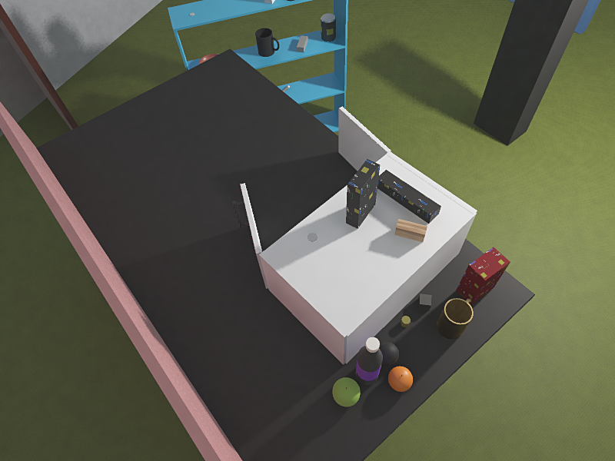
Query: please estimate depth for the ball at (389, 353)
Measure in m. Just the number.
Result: 1.18
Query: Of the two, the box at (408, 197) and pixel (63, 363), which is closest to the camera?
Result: box at (408, 197)
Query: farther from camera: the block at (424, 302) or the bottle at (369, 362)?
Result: block
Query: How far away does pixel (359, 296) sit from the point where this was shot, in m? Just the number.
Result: 1.10
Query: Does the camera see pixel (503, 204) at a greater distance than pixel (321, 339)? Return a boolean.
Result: True
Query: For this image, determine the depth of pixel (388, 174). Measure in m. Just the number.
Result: 1.26
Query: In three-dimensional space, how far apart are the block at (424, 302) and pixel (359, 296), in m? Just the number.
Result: 0.27
